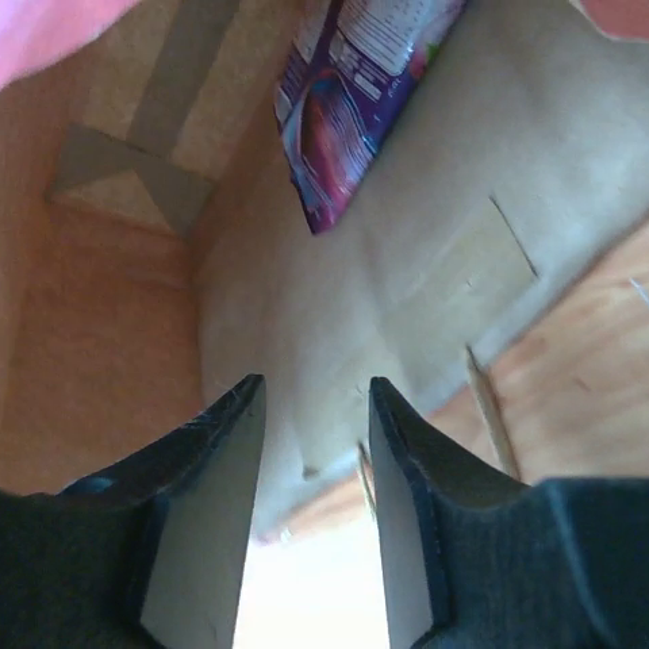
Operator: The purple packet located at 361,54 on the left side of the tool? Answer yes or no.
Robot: No.
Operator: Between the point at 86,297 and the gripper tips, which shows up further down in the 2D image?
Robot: The gripper tips.
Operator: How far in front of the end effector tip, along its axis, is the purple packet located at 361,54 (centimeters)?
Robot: Roughly 17.8 centimeters.
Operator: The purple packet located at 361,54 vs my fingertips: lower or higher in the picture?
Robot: Higher.
